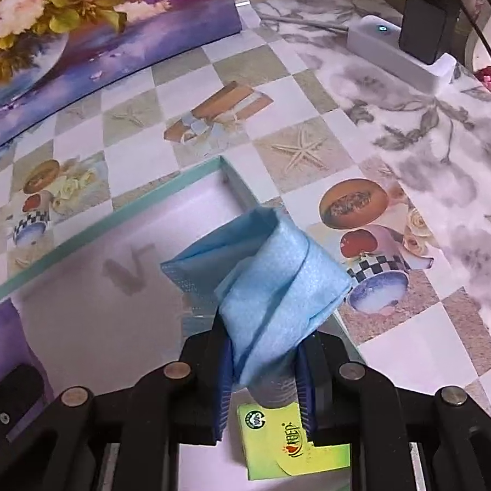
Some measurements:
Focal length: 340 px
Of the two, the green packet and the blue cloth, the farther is the green packet.
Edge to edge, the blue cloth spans 3.8 cm.
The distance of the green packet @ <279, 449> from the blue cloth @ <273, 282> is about 11.6 cm.
